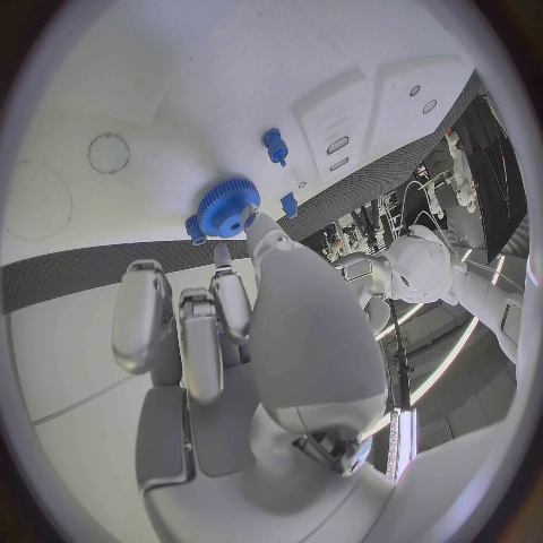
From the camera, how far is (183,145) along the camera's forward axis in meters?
0.072

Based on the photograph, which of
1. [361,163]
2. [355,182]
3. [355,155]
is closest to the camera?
[355,155]

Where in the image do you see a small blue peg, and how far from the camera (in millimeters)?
[275, 146], 94 millimeters

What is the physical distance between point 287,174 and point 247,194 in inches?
2.14

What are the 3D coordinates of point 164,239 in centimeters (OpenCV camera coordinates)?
(-12.2, -3.1, 15.8)

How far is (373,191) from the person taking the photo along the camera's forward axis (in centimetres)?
38.4

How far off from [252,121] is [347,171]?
0.180 m

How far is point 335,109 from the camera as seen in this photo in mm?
79

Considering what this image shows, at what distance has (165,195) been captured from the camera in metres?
0.099

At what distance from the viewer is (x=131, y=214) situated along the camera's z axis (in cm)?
9.3

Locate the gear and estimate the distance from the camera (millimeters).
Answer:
[225, 210], 130 millimeters

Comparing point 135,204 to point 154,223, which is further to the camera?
point 154,223

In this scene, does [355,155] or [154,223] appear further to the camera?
[355,155]

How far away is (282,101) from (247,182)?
0.227 ft

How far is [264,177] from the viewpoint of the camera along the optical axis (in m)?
0.143

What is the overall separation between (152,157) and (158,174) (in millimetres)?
14

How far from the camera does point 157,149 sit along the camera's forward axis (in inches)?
2.49

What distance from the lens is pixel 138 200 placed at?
0.086m

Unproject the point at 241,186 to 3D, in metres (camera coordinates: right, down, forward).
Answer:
(-0.022, -0.060, 0.126)
